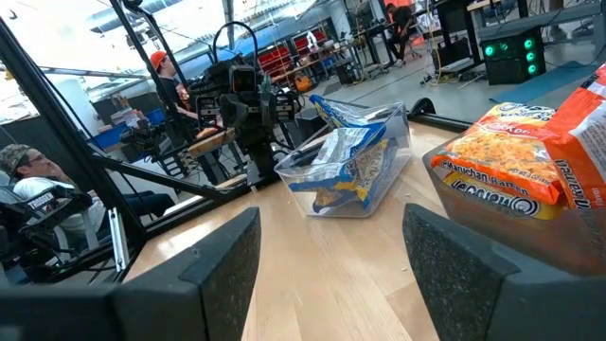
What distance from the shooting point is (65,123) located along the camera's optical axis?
2.168 ft

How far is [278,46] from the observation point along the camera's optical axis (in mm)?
4512

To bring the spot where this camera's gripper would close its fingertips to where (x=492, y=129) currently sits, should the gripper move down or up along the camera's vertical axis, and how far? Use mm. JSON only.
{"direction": "up", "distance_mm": 59}

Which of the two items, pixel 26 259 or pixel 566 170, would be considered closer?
pixel 566 170

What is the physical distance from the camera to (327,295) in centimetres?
33.9

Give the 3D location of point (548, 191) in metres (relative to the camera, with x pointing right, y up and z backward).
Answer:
(0.191, -0.017, -0.235)

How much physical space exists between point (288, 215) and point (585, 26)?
3.461 meters

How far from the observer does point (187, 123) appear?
7.411ft

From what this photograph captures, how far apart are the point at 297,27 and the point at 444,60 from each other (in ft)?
6.950

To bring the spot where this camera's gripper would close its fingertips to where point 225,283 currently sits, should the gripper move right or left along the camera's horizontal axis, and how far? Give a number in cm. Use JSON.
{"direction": "left", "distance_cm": 2.8}

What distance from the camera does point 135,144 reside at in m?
2.339

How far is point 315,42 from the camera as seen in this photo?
4.648m

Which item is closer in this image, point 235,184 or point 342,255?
point 342,255

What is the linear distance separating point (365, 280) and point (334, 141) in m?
0.229

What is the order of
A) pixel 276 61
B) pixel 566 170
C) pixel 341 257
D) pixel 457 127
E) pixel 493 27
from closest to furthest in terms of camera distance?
pixel 566 170
pixel 341 257
pixel 457 127
pixel 493 27
pixel 276 61

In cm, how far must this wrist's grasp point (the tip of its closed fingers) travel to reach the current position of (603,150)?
20.0

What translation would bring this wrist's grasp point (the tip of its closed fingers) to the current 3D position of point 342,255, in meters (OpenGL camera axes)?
(0.041, -0.091, -0.285)

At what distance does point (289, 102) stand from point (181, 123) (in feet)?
6.176

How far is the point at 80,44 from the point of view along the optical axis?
3.493m

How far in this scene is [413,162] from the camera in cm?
55.2

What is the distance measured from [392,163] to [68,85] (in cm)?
403.4

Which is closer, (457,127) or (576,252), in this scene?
(576,252)

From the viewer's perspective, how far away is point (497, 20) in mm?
3383

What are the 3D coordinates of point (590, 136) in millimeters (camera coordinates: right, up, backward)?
(182, 21, -192)

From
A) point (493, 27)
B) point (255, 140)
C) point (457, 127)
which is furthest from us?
point (493, 27)

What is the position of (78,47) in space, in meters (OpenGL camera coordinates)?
(-2.577, 1.403, -3.484)

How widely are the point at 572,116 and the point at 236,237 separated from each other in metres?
0.243
